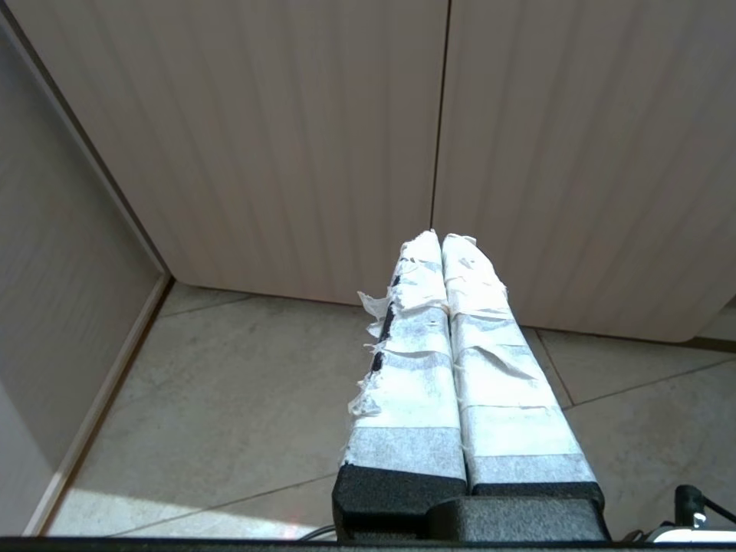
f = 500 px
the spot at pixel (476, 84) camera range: 0.468 metres
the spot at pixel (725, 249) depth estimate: 0.577 metres
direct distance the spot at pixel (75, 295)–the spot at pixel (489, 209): 0.561 metres
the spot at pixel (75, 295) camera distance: 0.702 metres
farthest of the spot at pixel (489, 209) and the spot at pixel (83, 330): The spot at pixel (83, 330)
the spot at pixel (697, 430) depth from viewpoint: 0.725 metres
